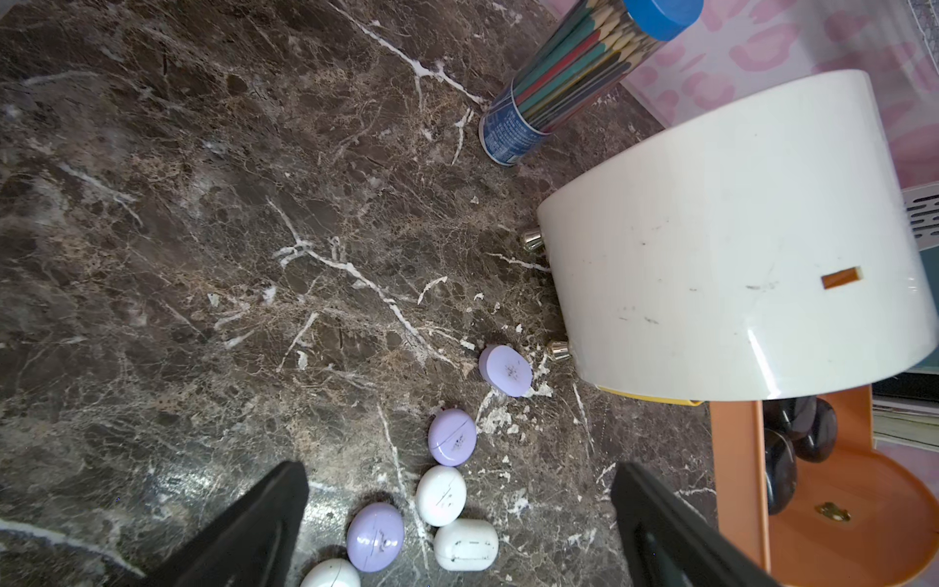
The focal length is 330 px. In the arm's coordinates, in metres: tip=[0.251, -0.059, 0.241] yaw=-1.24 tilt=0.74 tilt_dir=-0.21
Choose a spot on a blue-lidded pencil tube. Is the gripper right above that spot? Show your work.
Blue-lidded pencil tube: pixel (608, 35)
Spot straight below the gripper: (351, 387)
Gap right in the picture: about 0.138 m
Gap up in the picture: about 0.236 m
Picture right, in the arm's axes = (cos(yaw), sin(yaw)) = (cos(-1.24), sin(-1.24)) = (0.325, -0.946)
Picture up, in the arm's axes = (-sin(yaw), cos(yaw)) = (0.946, 0.325)
Move = gap right * picture right + gap up * picture up = 0.138 * (0.325, -0.946) + 0.236 * (0.946, 0.325) = (0.268, -0.054) m
New position = tip + move = (0.251, -0.059) + (0.268, -0.054) = (0.519, -0.113) m
Length of the move = sqrt(0.268^2 + (-0.054)^2) = 0.273 m
Lined up (within 0.02 m)? 0.273 >= 0.02, so no
